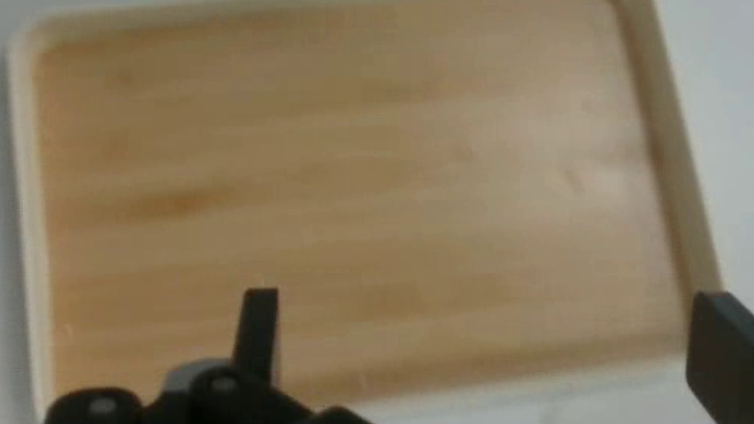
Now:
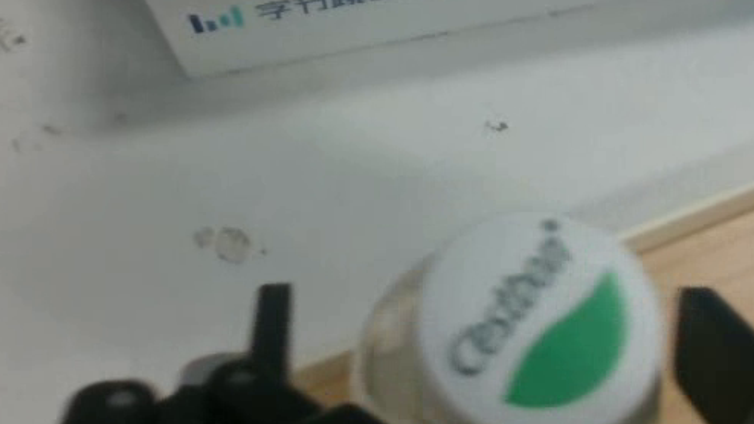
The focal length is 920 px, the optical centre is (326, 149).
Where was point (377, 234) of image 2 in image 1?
out of view
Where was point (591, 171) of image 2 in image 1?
out of view
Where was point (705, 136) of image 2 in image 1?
out of view
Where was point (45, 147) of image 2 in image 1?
out of view
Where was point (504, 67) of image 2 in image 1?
out of view
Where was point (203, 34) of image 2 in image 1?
out of view
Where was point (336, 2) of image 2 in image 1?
out of view
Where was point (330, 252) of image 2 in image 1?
out of view
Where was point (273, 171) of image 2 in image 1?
out of view
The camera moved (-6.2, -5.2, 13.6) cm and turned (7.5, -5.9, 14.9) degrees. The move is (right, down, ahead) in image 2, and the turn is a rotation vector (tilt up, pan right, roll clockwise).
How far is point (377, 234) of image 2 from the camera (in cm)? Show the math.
Same point in image 1: out of view, so can't triangulate
Estimated depth ≈ 32.7 cm
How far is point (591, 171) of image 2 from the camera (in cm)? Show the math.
Same point in image 1: out of view, so can't triangulate
Estimated depth ≈ 32.8 cm
